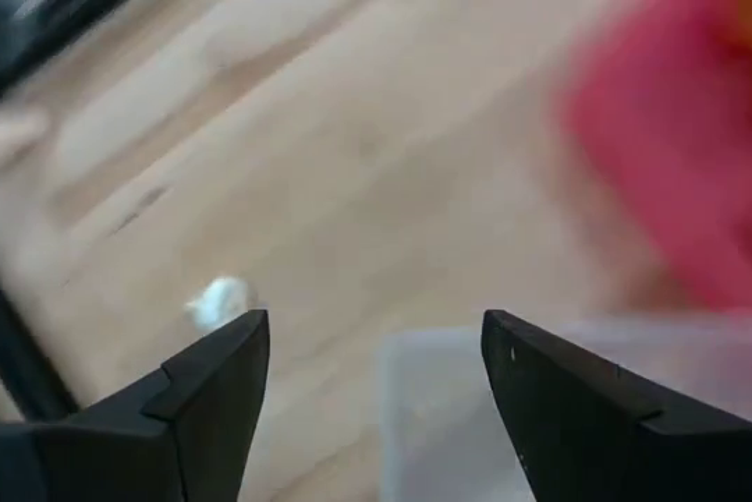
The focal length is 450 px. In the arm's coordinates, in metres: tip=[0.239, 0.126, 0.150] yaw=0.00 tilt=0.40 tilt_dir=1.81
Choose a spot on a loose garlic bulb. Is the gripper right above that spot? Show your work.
Loose garlic bulb: pixel (222, 299)
Going straight down, the gripper lands at: (386, 297)
Offset right in the picture ≈ -0.100 m
Offset up in the picture ≈ -0.001 m
Picture right, in the arm's axes = (cos(yaw), sin(yaw)) = (cos(0.00), sin(0.00)) = (1.000, 0.000)
Picture up, in the arm's axes = (-sin(yaw), cos(yaw)) = (0.000, 1.000)
Move = offset right * picture right + offset up * picture up = -0.100 * (1.000, 0.000) + (-0.001) * (0.000, 1.000) = (-0.100, -0.001) m
New position = tip + move = (0.239, 0.126) + (-0.100, -0.001) = (0.139, 0.125) m
Length of the move = sqrt((-0.100)^2 + (-0.001)^2) = 0.100 m
Lined up (within 0.02 m)? 0.100 >= 0.02, so no
